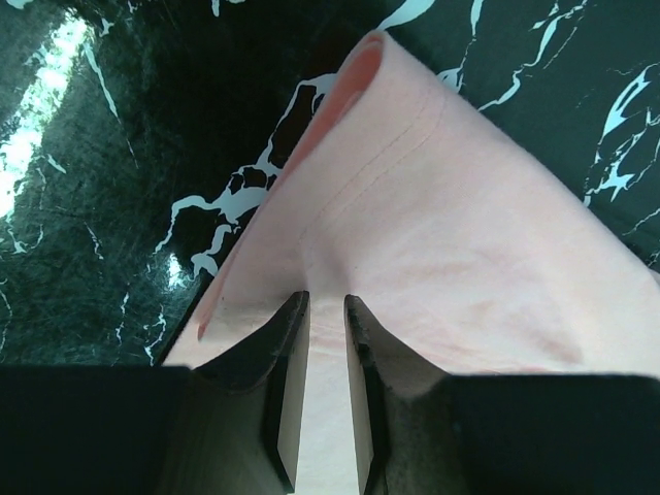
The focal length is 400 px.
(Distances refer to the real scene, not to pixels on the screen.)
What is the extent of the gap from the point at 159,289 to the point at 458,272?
0.116 m

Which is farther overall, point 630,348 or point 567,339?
point 630,348

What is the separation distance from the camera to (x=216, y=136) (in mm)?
115

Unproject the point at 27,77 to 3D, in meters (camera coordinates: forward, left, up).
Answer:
(0.094, 0.072, 0.041)

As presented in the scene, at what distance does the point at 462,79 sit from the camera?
0.429 ft

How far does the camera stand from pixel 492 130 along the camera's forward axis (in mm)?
133

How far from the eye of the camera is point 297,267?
144mm

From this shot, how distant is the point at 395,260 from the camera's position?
0.155 metres

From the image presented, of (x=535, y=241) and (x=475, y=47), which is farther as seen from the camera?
(x=535, y=241)

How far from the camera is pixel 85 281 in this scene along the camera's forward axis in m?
0.125

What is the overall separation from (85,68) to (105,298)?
0.231 ft

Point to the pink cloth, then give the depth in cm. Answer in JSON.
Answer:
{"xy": [444, 237], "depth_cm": 15.5}

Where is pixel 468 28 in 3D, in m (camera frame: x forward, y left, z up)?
(0.122, -0.042, 0.068)

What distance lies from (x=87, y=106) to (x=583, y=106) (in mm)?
168

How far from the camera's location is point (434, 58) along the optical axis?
0.124 m

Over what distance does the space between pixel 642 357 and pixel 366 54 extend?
0.951 feet

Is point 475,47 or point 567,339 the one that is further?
point 567,339

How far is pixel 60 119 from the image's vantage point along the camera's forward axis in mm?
100
